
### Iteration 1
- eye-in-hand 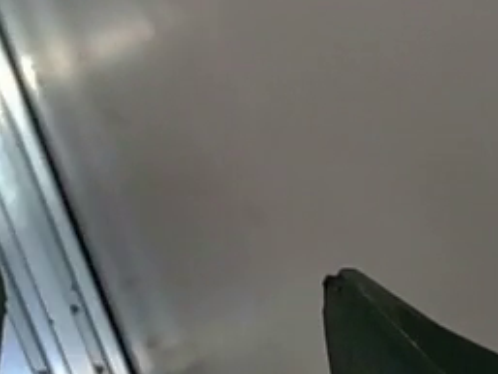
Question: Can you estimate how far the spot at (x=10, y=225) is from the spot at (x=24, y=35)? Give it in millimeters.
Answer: 100 mm

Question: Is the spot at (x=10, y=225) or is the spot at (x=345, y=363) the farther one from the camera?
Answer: The spot at (x=10, y=225)


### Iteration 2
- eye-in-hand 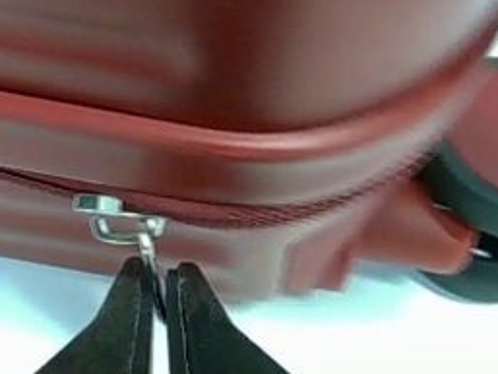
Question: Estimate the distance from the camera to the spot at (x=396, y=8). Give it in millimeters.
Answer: 81 mm

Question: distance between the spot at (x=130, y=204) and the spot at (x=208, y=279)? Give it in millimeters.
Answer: 64 mm

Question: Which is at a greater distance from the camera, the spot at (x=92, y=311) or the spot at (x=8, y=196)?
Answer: The spot at (x=92, y=311)


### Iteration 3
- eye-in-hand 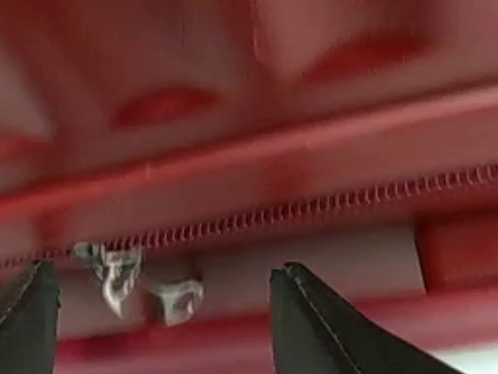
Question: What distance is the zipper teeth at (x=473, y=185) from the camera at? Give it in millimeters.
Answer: 138 mm

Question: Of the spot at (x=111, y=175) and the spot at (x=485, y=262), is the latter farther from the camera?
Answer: Yes

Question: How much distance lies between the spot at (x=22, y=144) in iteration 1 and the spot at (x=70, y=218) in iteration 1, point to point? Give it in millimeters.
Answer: 49 mm

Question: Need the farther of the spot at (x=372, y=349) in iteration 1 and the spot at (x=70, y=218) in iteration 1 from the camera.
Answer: The spot at (x=70, y=218) in iteration 1

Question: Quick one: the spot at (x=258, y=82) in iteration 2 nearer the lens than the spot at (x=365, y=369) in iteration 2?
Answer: Yes

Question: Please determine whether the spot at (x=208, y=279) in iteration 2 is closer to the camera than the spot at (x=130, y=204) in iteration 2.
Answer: No

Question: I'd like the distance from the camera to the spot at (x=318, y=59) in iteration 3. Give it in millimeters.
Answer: 109 mm

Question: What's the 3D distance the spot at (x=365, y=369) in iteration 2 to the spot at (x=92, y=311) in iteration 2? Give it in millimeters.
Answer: 81 mm

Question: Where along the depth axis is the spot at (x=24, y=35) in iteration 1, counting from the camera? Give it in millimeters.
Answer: 389 mm

